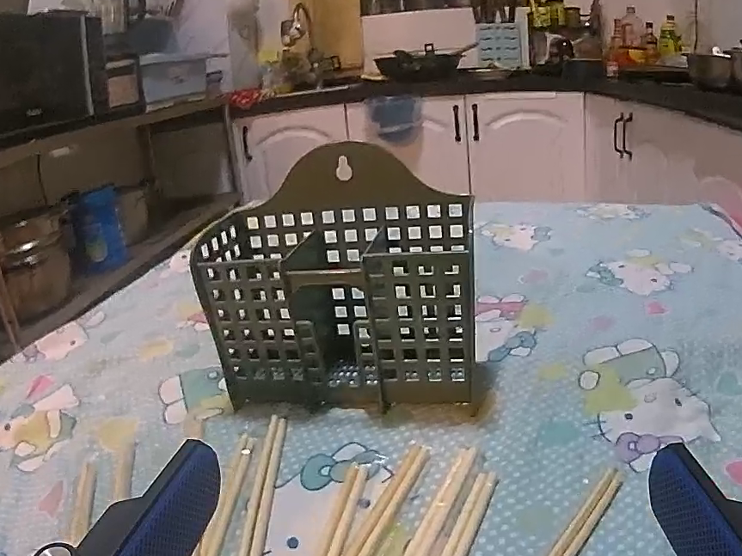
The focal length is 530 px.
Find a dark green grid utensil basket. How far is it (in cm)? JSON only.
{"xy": [376, 321], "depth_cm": 31.5}
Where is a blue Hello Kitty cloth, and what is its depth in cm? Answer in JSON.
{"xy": [628, 329], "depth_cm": 40.2}
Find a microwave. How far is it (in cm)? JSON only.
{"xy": [17, 53], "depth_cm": 72.2}
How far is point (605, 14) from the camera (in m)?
1.969
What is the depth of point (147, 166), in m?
1.765
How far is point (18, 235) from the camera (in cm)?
79.5
